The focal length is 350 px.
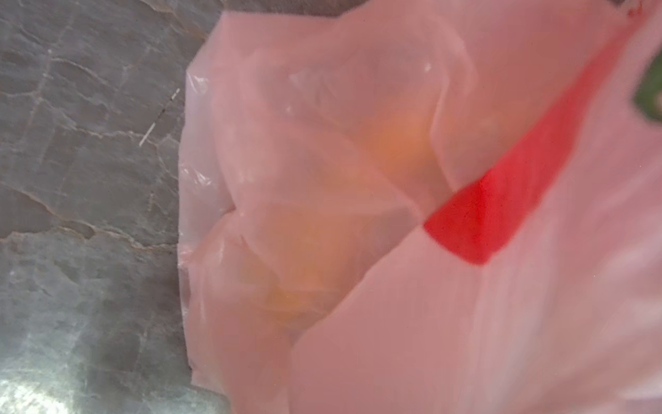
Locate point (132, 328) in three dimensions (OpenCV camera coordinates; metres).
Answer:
(-0.073, 0.041, 0.118)

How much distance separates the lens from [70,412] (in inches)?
4.23

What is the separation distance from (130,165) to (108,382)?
74 mm

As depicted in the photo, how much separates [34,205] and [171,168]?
47 millimetres

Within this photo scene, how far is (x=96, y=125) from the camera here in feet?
0.393

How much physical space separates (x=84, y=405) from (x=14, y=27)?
0.124m

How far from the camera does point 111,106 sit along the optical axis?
0.122m

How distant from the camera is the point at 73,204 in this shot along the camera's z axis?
0.114m

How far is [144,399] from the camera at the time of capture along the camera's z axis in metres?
0.117

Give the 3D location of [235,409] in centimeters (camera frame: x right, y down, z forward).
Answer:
(-3.7, 7.3, 12.7)

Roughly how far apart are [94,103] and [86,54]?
0.016m

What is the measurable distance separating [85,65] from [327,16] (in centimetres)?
9.6

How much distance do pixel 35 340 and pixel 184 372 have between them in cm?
5.1

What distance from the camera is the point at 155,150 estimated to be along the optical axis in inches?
4.99

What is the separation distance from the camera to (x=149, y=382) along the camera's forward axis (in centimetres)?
11.8

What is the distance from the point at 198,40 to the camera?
0.137m

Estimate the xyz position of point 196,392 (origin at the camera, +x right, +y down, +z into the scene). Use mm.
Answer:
(-52, 66, 124)

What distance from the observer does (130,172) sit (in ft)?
0.403
